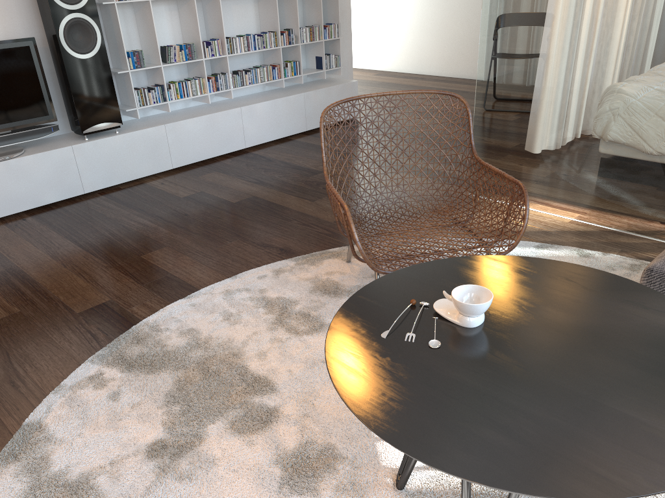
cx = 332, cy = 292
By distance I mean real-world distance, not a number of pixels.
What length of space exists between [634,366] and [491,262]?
504mm

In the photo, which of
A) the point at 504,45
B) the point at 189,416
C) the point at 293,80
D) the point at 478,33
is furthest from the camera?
the point at 478,33

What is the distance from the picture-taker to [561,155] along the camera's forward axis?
9.46 ft

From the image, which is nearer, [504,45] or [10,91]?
[504,45]

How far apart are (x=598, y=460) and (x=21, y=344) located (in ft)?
6.69

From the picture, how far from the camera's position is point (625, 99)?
8.45 ft

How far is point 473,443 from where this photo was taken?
38.4 inches

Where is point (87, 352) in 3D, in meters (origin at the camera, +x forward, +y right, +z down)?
(2.11, -0.90, 0.22)

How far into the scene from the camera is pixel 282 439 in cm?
165

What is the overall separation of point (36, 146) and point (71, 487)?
2676mm

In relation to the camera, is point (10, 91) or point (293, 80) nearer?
point (10, 91)

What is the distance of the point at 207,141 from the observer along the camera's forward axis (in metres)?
4.15

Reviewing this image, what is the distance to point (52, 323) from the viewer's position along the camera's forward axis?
231cm

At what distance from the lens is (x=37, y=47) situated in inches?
138

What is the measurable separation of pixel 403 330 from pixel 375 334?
0.22 ft

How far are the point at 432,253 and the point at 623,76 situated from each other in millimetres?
1246

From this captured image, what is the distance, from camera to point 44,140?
364 centimetres

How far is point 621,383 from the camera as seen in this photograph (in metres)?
1.09

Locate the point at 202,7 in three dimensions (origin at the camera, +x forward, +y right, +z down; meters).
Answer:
(4.17, -0.95, -2.07)

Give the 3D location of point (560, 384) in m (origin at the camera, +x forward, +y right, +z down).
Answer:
(1.10, 0.44, 0.18)

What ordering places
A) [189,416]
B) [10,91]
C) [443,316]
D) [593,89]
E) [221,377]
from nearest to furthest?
[443,316], [189,416], [221,377], [593,89], [10,91]

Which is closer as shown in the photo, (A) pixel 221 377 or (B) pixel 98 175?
(A) pixel 221 377

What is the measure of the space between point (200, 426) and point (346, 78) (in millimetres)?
4442
